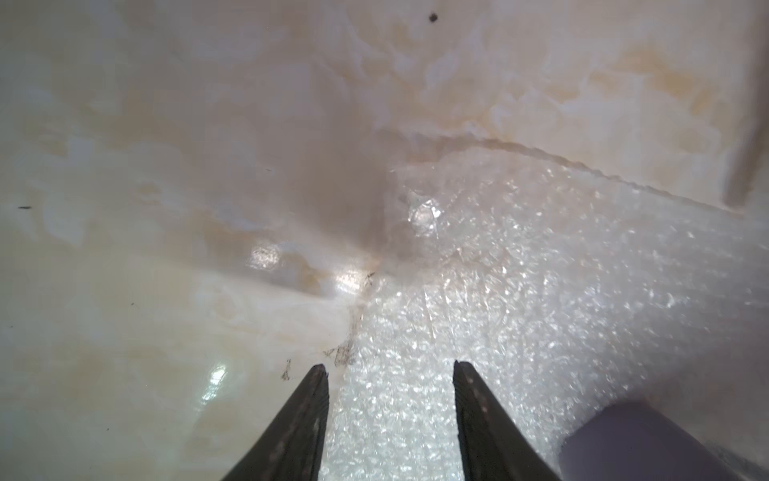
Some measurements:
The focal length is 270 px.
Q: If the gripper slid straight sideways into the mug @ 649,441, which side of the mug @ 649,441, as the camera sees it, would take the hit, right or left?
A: left
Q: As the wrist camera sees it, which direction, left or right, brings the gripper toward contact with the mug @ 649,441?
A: right
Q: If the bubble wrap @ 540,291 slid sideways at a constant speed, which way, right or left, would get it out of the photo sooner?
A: right
